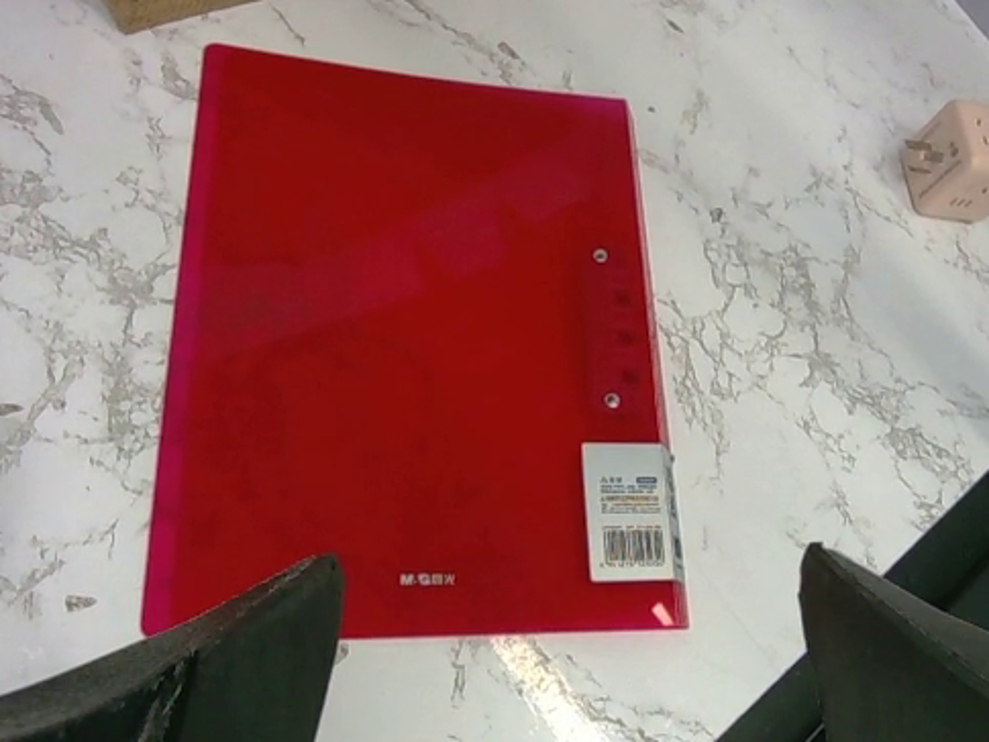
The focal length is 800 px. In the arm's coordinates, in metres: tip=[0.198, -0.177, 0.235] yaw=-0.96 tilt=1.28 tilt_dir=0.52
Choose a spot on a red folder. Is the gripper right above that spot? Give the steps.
Red folder: at (412, 304)
Where the gripper would land: (424, 699)
Offset right in the image ~ -0.021 m
Offset up in the image ~ 0.193 m
Image right, in the arm's axes = (cos(yaw), sin(yaw)) = (cos(-0.96), sin(-0.96)) = (0.574, -0.819)
Image up, in the arm's axes = (-sin(yaw), cos(yaw)) = (0.819, 0.574)
Move = offset right * image right + offset up * image up = -0.021 * (0.574, -0.819) + 0.193 * (0.819, 0.574) = (0.146, 0.128) m
Goal = tip + move = (0.198, -0.177) + (0.146, 0.128) = (0.344, -0.049) m
Length of the move = sqrt(0.146**2 + 0.128**2) = 0.194 m
Lined up (within 0.02 m)? 0.194 >= 0.02, so no
